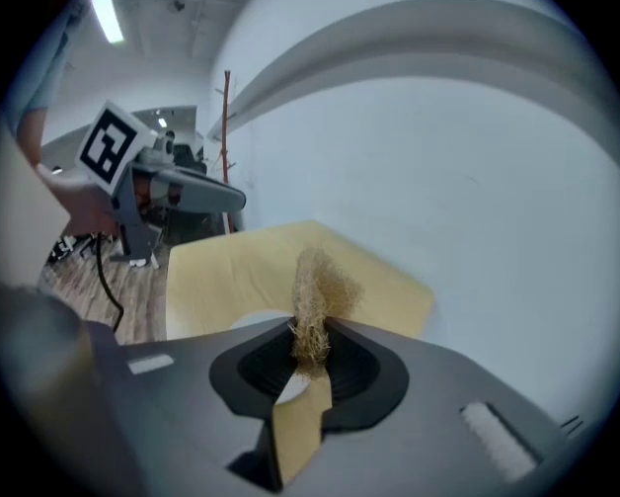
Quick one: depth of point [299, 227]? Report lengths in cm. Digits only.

60.7

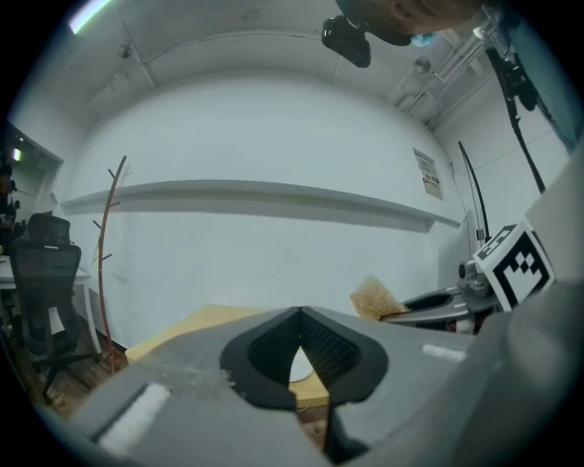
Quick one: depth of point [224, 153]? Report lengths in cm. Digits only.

71.5

